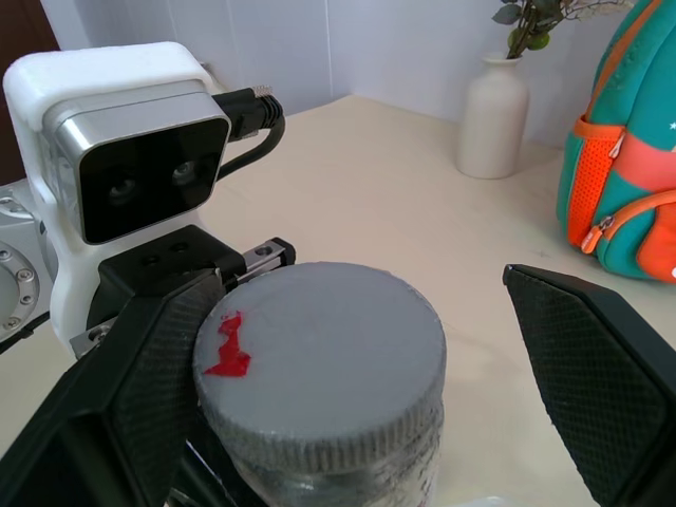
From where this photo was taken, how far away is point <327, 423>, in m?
about 0.065 m
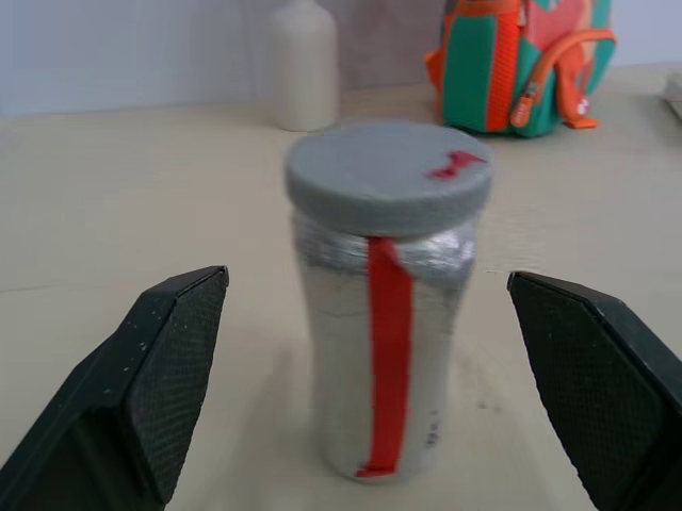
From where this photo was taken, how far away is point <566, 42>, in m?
about 0.349 m
